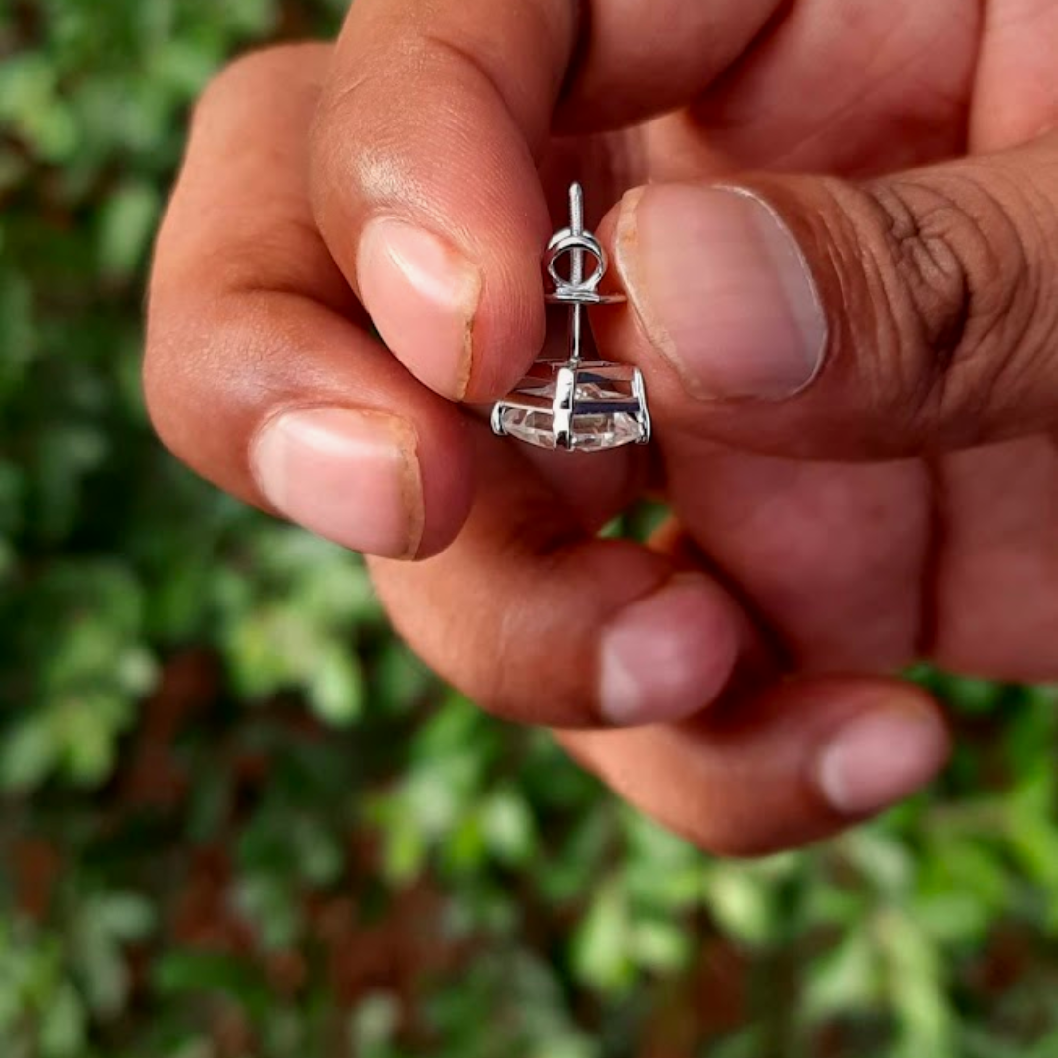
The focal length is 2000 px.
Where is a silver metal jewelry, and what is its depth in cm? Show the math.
Position in the image: (576, 381)
Edge pixels: (576, 451), (578, 184)
Span in the image = sqrt((578 - 576)^2 + (451 - 184)^2) = 267 px
True span: about 1.5 cm
Depth = focal length * true span / span in the image = 2000 * 1.5 / 267 = 11.2 cm
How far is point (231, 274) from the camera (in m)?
0.133
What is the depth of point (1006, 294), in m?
0.116
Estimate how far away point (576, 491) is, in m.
0.154
